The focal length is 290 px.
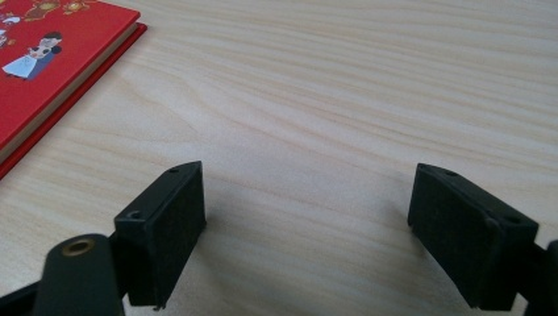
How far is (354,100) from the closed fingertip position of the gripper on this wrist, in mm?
46

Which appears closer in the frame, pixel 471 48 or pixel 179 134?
pixel 179 134

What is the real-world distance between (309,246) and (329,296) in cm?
1.7

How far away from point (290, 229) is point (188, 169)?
0.139 ft

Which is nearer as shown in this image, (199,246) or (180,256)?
(180,256)

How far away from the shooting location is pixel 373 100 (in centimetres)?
13.1

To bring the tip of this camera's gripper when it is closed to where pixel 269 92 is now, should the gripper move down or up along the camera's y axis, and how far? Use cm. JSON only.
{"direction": "up", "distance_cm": 3.7}

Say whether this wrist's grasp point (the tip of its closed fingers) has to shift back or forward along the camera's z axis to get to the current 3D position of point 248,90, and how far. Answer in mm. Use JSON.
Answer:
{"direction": "forward", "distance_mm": 22}

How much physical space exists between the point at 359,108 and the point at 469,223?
74 millimetres

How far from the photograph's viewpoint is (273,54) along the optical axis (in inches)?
5.78

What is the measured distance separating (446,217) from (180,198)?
0.067m

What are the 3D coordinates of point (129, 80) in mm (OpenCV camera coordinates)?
(-72, -37, 138)

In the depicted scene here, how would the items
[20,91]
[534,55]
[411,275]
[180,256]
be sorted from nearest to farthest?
1. [180,256]
2. [411,275]
3. [20,91]
4. [534,55]

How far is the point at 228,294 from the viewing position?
91 mm

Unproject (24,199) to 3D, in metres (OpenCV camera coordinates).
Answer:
(-0.096, 0.016, 0.107)

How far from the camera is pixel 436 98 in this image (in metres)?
0.132

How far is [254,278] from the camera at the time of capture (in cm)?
9.3

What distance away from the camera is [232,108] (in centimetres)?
12.9

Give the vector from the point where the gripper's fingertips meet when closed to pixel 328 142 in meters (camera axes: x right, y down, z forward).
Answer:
(0.012, -0.013, 0.007)

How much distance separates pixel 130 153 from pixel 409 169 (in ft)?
0.372

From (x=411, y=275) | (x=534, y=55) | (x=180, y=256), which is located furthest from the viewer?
(x=534, y=55)

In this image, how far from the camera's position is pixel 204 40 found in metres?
0.152

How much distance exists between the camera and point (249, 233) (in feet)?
0.331

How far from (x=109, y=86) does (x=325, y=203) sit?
115mm

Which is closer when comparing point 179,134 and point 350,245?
point 350,245

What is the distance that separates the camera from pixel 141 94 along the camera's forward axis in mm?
133

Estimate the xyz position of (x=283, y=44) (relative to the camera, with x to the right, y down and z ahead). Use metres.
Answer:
(0.003, -0.060, 0.151)
